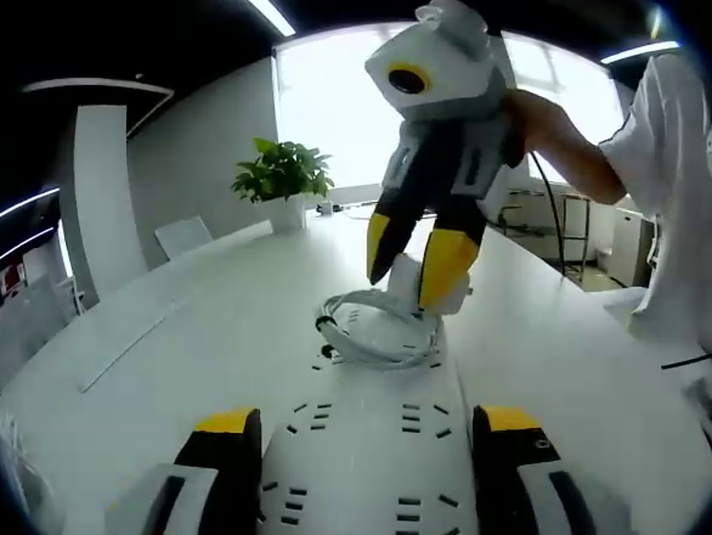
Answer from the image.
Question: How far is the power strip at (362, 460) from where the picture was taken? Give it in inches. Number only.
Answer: 2.9

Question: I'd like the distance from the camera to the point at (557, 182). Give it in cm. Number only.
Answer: 163.1

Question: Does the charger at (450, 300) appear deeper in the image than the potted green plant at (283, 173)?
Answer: No.

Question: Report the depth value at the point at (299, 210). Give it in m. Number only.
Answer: 0.851

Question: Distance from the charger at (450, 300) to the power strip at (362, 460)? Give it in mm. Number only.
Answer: 107

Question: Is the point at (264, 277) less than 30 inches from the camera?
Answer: Yes.

